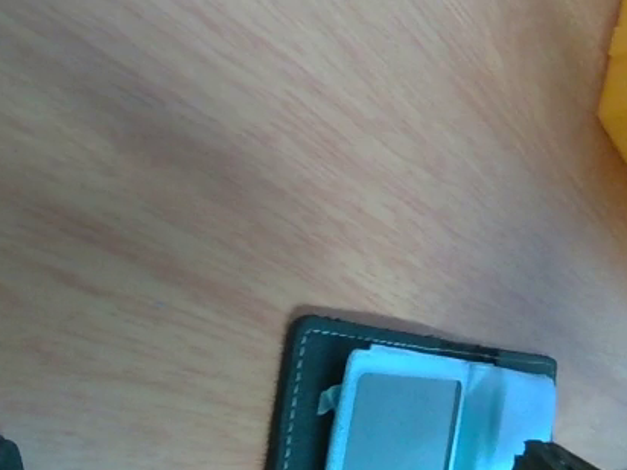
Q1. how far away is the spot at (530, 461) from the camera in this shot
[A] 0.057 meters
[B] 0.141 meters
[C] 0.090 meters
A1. C

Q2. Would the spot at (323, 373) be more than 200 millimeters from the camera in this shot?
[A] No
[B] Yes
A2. A

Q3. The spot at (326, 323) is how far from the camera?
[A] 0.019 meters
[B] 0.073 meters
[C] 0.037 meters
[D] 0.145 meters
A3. D

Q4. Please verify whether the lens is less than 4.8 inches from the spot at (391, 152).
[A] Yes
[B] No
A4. B

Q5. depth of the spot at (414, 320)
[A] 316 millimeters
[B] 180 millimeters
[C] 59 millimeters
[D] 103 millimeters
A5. B

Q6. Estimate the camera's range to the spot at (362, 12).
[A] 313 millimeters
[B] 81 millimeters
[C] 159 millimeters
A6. C

